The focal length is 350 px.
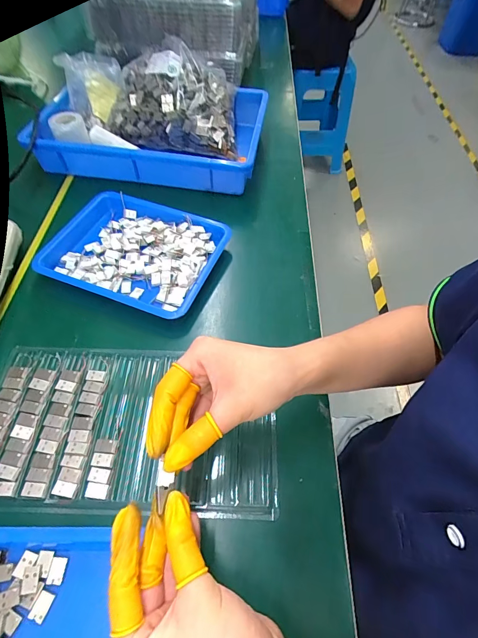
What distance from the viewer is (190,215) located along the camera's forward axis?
0.493 metres

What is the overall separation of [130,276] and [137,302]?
6.0 cm

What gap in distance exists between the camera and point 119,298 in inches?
16.31

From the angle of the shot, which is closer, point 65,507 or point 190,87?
point 65,507

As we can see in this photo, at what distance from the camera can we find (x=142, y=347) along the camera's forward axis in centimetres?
40.5

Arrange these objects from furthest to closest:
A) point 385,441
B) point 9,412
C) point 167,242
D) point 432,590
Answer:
point 167,242
point 9,412
point 385,441
point 432,590

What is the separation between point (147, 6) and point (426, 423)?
2.717 ft

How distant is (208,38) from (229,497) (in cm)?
79.4

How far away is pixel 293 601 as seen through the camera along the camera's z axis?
0.922 feet

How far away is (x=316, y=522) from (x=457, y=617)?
143 mm

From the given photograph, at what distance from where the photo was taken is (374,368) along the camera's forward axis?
323mm

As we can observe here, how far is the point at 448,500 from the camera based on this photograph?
19.8 cm

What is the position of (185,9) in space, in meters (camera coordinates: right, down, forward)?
(-0.100, -0.573, 0.645)

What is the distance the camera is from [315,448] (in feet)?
1.141

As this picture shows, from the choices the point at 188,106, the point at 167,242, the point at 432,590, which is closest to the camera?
the point at 432,590

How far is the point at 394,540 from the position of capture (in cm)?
23.2

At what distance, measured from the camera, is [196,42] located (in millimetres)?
674

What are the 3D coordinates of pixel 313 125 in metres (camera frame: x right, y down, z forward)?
(0.428, -1.107, 1.993)

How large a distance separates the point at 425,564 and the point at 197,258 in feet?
1.257

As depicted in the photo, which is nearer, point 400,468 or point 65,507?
point 400,468

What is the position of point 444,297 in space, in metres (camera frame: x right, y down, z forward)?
(0.194, -0.020, 0.328)

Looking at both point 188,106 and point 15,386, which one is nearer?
point 15,386

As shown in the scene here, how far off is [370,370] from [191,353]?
0.173 m
